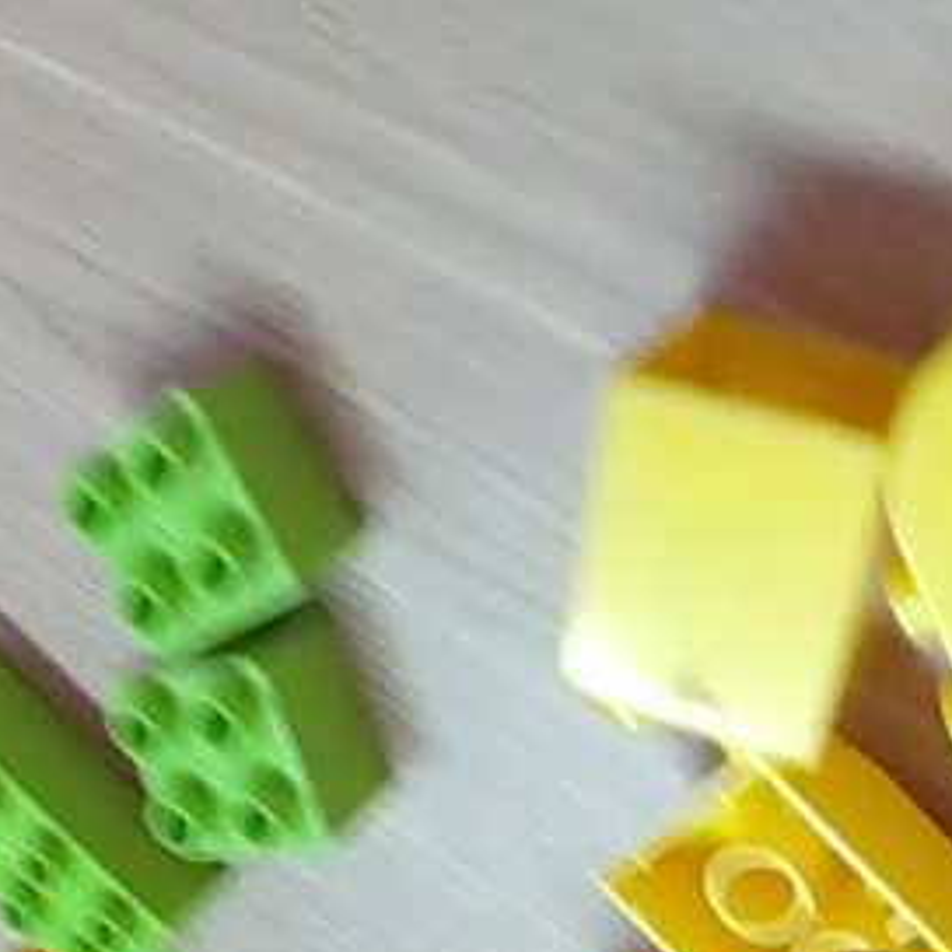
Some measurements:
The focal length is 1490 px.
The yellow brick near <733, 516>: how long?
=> 1.8 in.
